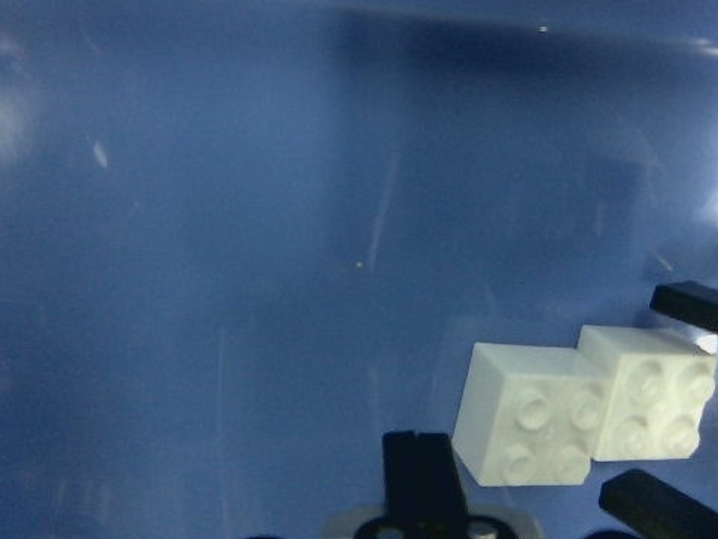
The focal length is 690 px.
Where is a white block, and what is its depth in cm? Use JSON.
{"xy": [663, 378], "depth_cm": 18.6}
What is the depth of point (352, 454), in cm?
19.0
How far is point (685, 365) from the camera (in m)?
0.187
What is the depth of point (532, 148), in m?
0.178
